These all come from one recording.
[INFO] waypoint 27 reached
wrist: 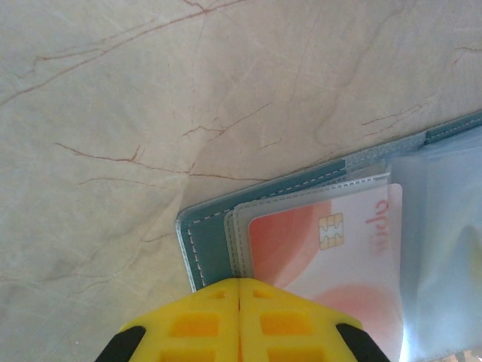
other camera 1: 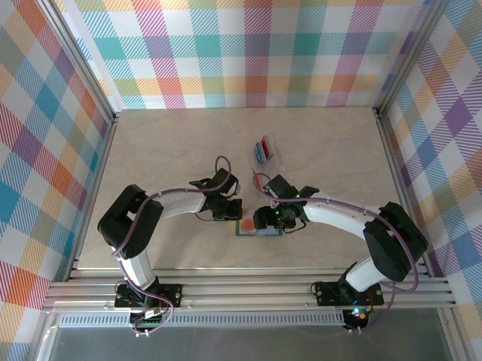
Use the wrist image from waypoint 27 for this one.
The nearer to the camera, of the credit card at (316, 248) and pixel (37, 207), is pixel (37, 207).
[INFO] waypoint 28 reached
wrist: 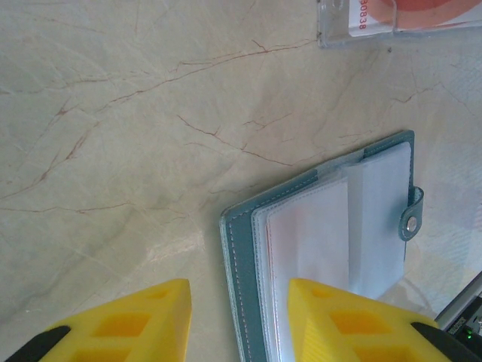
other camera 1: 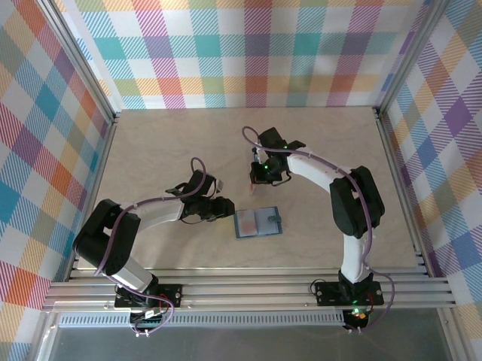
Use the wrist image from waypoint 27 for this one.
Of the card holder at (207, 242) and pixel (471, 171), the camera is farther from pixel (471, 171).
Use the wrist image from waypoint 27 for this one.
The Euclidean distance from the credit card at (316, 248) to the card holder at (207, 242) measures 0.035 m.
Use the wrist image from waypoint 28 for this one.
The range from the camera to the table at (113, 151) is 0.090 m.
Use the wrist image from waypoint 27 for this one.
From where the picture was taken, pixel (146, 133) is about 0.072 m away.
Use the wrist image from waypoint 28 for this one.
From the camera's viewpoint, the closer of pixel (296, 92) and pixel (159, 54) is pixel (159, 54).
